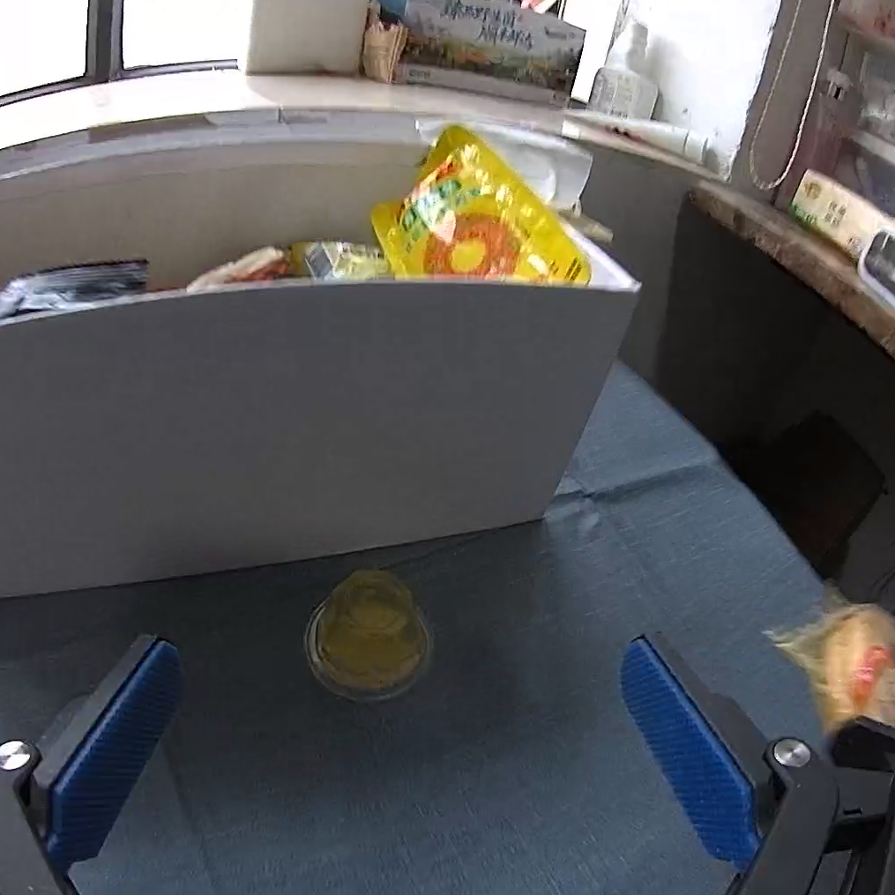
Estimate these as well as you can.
A grasp on the small yellow jelly cup @ (369,644) requires a jaw opening of about 4.4 cm.
The Euclidean distance from the yellow bag @ (477,212) to the white snack box @ (204,410) measures 15.9 cm.
Comparing the small yellow jelly cup @ (369,644) with the white snack box @ (204,410), the object at greater depth is the small yellow jelly cup.
